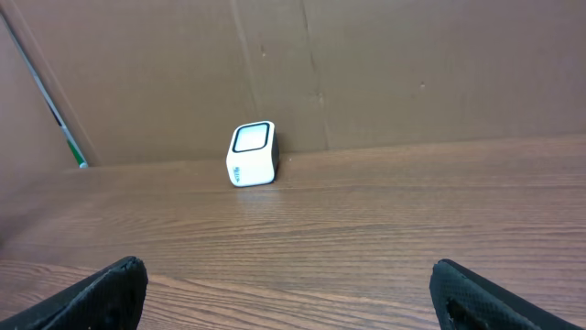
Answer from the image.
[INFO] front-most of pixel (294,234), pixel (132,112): pixel (294,234)
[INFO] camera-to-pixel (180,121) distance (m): 0.77
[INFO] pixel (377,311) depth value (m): 0.28
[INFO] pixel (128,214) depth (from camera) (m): 0.58
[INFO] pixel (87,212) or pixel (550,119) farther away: pixel (87,212)
